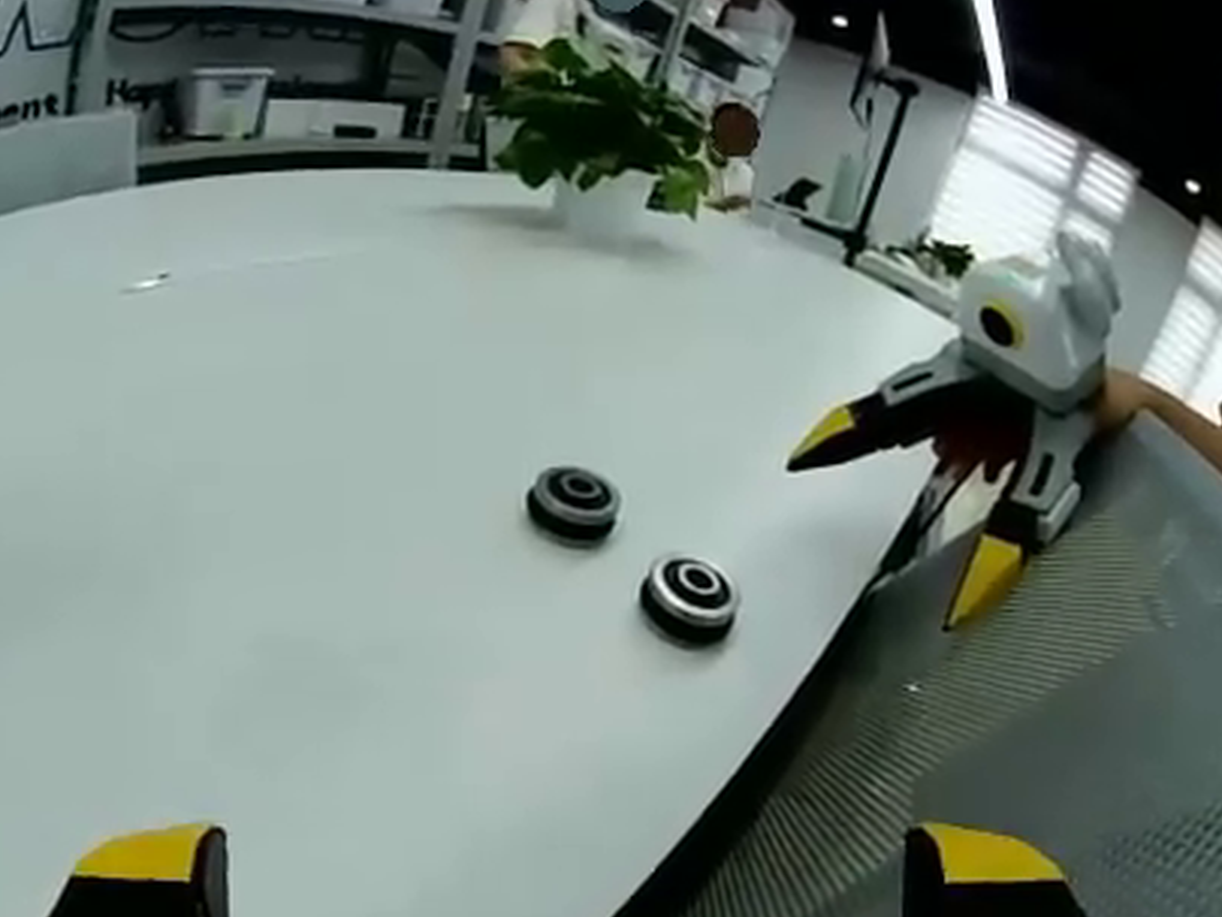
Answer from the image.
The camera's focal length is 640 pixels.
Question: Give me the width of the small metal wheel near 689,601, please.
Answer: From the image, the width of the small metal wheel near 689,601 is estimated at 4 cm.

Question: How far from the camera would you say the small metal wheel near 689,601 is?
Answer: The estimated depth of the small metal wheel near 689,601 from the camera is 26 cm.

